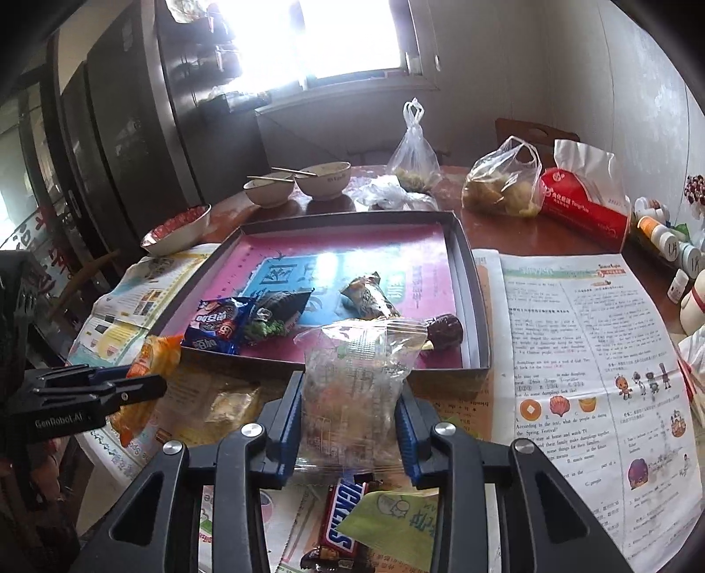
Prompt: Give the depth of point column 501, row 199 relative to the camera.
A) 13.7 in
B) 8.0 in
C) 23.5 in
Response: A) 13.7 in

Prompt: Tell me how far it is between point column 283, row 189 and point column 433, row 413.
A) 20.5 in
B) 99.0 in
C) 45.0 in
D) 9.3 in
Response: A) 20.5 in

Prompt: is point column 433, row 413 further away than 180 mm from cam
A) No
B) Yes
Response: A) No

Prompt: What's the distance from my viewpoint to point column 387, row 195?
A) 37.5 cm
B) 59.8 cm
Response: A) 37.5 cm

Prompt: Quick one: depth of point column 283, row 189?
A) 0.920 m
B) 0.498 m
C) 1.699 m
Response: B) 0.498 m

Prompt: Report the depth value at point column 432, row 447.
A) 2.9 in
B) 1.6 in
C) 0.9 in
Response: A) 2.9 in

